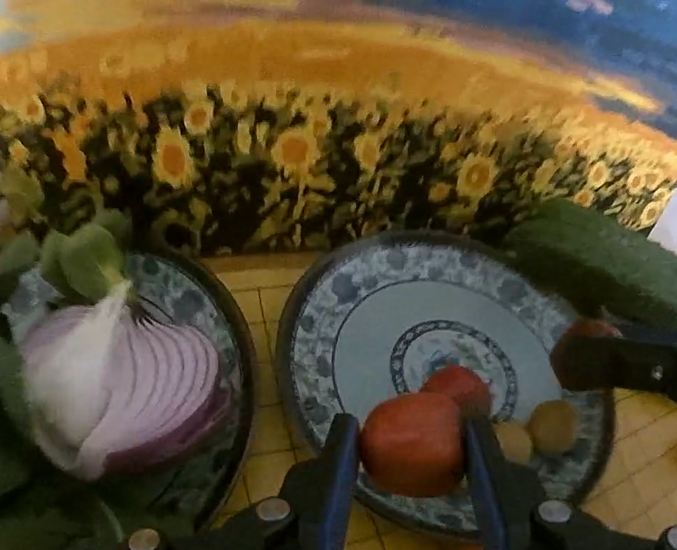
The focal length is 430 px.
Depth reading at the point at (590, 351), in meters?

0.137m

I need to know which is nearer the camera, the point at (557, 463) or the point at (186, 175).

The point at (557, 463)

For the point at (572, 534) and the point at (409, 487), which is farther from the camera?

The point at (409, 487)

